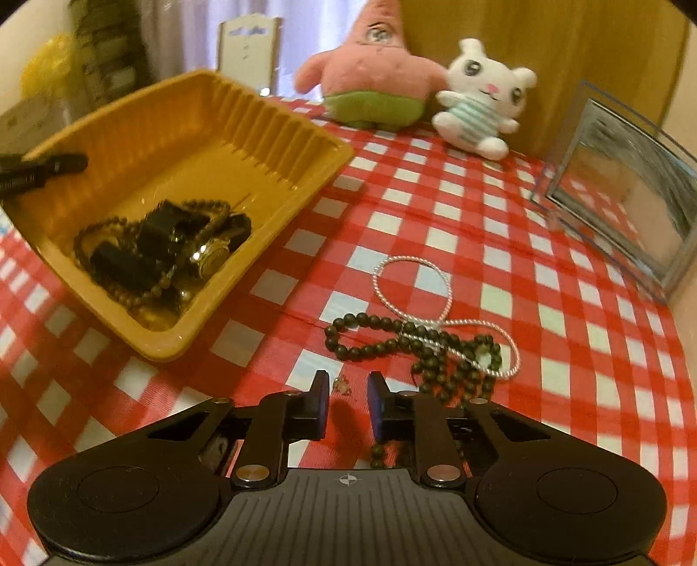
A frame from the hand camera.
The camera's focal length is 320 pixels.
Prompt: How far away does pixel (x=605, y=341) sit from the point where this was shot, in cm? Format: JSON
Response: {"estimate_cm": 22.4}

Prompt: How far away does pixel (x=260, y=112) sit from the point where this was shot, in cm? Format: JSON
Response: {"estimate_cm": 30.0}

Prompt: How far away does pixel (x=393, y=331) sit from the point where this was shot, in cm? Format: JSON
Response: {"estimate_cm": 21.8}

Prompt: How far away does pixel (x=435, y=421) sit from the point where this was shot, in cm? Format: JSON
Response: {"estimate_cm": 7.8}

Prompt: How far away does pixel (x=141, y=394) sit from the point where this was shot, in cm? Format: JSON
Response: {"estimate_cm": 17.0}

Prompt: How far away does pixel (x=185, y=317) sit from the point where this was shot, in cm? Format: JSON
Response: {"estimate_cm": 15.5}

